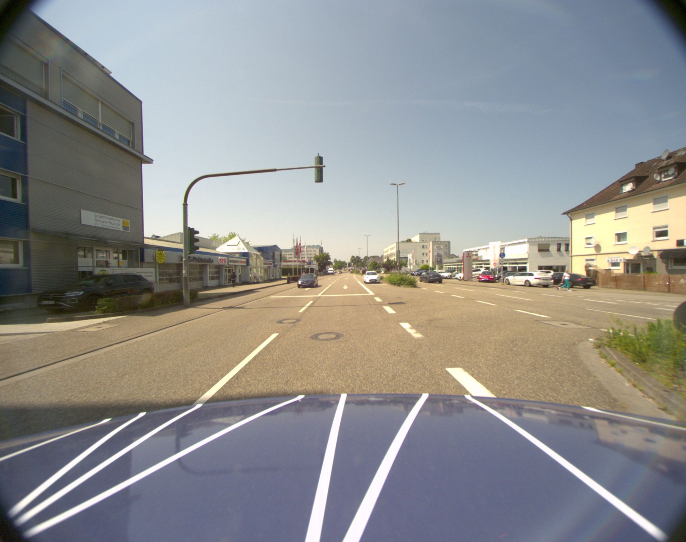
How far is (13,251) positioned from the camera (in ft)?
36.4

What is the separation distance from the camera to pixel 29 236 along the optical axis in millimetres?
11191

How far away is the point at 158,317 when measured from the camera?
864 cm

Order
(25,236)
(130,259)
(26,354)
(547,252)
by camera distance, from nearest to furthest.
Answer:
1. (26,354)
2. (25,236)
3. (130,259)
4. (547,252)

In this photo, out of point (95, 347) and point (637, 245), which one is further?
point (637, 245)

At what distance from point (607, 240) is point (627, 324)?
3049cm

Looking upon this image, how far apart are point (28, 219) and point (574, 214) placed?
50432 mm

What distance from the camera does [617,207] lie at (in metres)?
27.0

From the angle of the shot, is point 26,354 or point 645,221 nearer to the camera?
point 26,354

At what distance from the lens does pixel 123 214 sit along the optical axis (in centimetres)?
1603

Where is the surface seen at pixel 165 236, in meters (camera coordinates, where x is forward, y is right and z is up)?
(29.16, -21.70, 4.45)

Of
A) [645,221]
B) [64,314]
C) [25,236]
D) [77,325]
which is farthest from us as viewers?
[645,221]

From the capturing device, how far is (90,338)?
20.2 ft

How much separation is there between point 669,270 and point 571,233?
11.4 m

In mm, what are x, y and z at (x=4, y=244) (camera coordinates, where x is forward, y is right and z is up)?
(10798, -15226, 1326)

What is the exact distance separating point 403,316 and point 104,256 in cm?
1855

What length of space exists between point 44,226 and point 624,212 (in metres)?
47.9

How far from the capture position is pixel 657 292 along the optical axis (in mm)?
19352

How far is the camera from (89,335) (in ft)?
21.2

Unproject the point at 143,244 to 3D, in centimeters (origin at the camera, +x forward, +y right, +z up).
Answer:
(1757, -1465, 215)

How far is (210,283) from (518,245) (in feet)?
161

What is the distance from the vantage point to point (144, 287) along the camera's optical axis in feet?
41.3

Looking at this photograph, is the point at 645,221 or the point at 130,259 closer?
the point at 130,259
